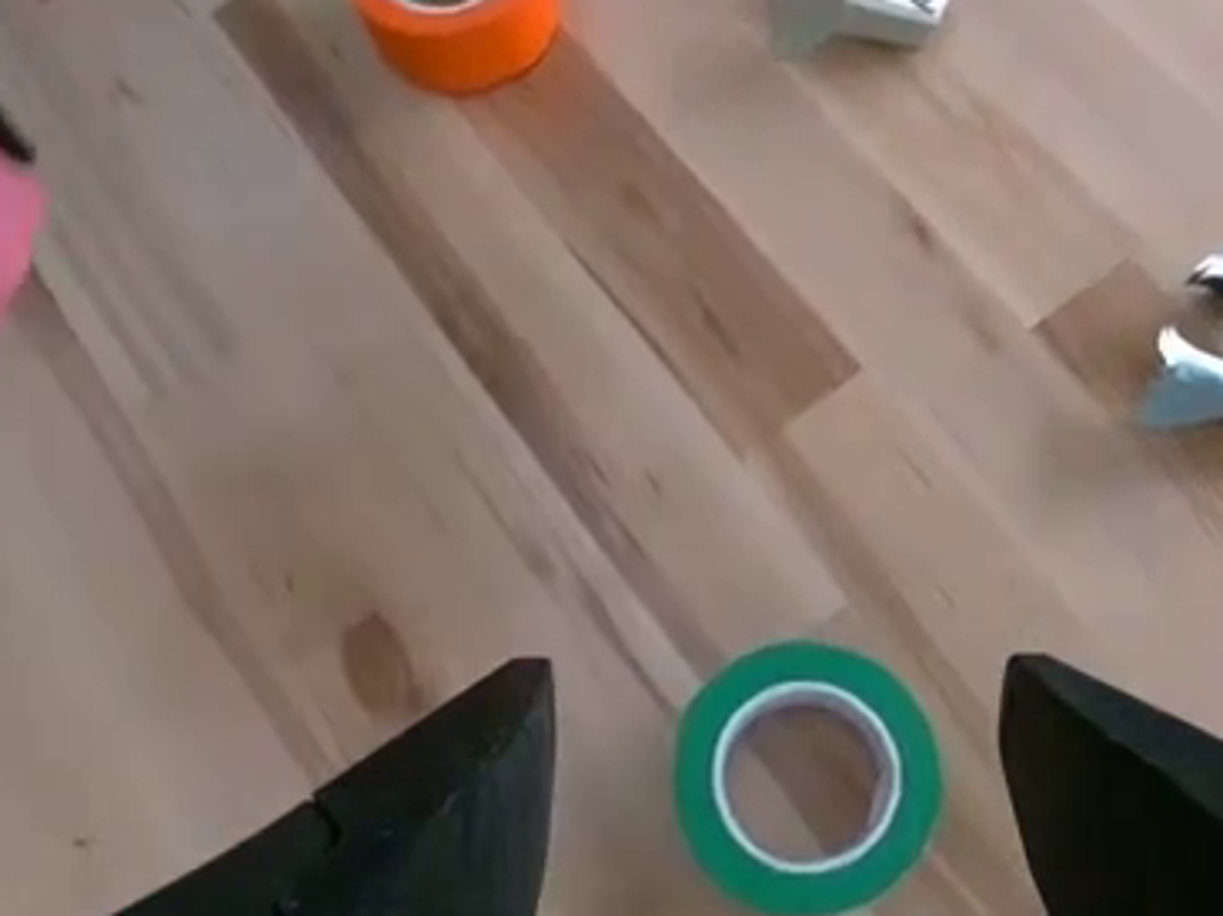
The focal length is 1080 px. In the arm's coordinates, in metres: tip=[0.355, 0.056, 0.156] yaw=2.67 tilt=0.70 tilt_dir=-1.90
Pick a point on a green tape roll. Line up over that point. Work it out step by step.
Green tape roll: pixel (806, 787)
Going straight down, the gripper lands at: (814, 810)
Gap right in the picture ≈ -0.002 m
Gap up in the picture ≈ 0.006 m
Picture right, in the arm's axes = (cos(yaw), sin(yaw)) = (cos(2.67), sin(2.67)) = (-0.891, 0.454)
Picture up, in the arm's axes = (-sin(yaw), cos(yaw)) = (-0.454, -0.891)
Move = gap right · picture right + gap up · picture up = -0.002 · (-0.891, 0.454) + 0.006 · (-0.454, -0.891) = (-0.001, -0.006) m
Goal = tip + move = (0.355, 0.056) + (-0.001, -0.006) = (0.354, 0.050) m
Distance to move = √((-0.001)² + (-0.006)²) = 0.006 m
Lined up to begin with (within 0.02 m)? 0.006 < 0.02, so yes
